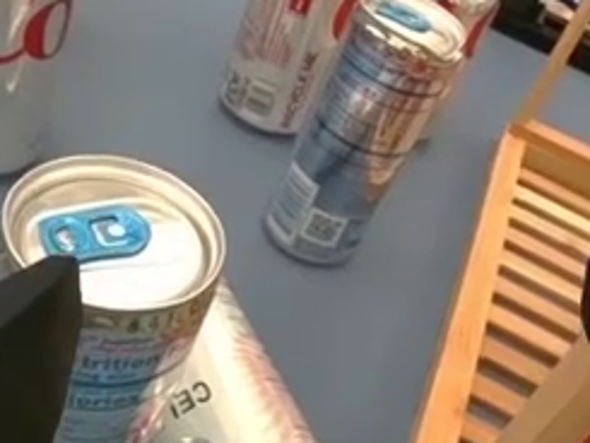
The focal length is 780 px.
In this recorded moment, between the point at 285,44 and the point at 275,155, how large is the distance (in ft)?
0.221

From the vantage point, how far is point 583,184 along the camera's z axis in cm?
53.2

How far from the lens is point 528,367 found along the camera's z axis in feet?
1.280

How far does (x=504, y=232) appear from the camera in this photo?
45.1 cm

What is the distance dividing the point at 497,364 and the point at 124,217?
0.252m

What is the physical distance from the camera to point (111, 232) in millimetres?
180

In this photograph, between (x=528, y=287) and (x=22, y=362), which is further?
(x=528, y=287)

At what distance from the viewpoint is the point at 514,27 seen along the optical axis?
73.8cm

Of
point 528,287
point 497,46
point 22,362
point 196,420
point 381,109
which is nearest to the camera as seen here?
point 22,362

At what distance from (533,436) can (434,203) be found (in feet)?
0.929

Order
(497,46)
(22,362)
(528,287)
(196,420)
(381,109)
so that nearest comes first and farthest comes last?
(22,362) → (196,420) → (381,109) → (528,287) → (497,46)

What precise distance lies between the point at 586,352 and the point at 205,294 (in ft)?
0.296

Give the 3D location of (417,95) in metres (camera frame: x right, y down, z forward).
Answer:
(0.053, -0.056, 0.340)

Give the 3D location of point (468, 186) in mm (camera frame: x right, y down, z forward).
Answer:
(112, -23, 511)

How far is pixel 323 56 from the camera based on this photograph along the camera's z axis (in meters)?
0.443

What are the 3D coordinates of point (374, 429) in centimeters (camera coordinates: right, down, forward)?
(3.3, 8.7, 33.8)

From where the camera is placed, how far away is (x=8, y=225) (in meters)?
0.172

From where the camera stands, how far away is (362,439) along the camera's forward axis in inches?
13.12

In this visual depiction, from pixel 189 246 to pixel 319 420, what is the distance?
0.168 m

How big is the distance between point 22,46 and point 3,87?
2.2 centimetres

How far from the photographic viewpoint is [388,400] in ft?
1.157

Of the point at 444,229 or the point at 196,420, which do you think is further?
the point at 444,229

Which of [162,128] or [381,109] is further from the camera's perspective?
[162,128]
